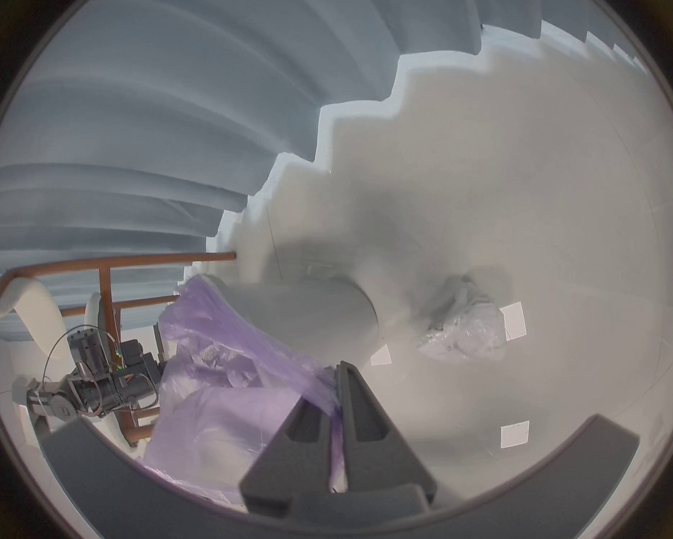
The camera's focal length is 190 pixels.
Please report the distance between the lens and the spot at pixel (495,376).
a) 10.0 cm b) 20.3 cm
b

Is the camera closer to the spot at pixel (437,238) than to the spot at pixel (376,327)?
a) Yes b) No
a

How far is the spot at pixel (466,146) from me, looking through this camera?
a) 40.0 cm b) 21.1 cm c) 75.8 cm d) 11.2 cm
b

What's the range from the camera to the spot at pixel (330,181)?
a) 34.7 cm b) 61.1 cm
a

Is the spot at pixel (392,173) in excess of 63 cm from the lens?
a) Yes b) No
b

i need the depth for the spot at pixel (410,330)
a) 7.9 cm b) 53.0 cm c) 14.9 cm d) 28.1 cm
d

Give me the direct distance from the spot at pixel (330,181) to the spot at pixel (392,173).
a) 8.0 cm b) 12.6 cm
b

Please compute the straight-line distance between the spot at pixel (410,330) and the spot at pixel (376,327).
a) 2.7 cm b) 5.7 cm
b

